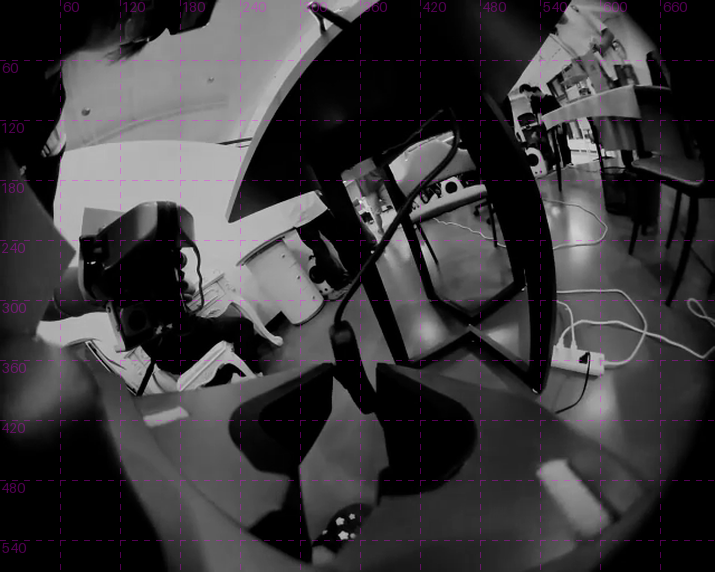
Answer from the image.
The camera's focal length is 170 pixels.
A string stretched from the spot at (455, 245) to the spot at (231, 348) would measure 172 cm.
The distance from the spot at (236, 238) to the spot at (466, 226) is 233 cm.
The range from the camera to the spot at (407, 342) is 73 cm.
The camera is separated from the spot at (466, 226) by 138 cm.
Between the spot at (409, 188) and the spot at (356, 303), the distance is 89 cm.
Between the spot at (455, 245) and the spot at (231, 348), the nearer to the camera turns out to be the spot at (231, 348).
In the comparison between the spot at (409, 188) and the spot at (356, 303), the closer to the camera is the spot at (409, 188).
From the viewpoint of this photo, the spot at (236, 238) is 159 cm away.
